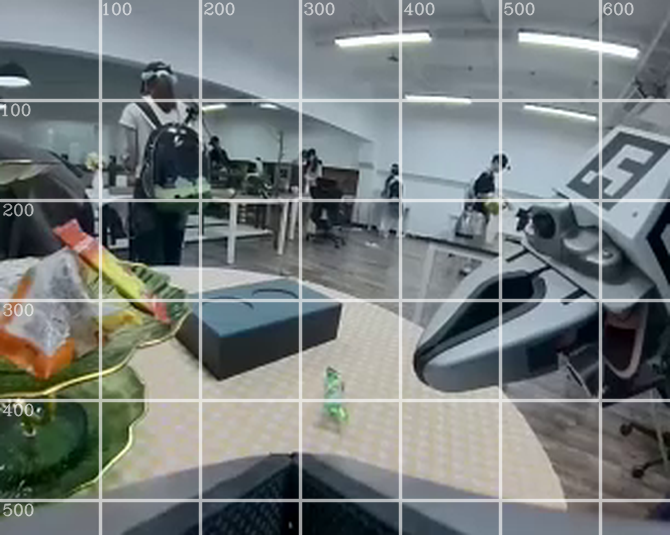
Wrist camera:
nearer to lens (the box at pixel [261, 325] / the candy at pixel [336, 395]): the candy
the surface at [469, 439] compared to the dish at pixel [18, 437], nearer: the dish at pixel [18, 437]
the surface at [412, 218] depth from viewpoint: 6.45 meters
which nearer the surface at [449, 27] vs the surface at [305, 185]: the surface at [449, 27]
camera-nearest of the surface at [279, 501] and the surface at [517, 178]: the surface at [279, 501]
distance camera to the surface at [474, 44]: 4.28 meters
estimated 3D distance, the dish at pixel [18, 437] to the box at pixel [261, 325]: 0.32 meters
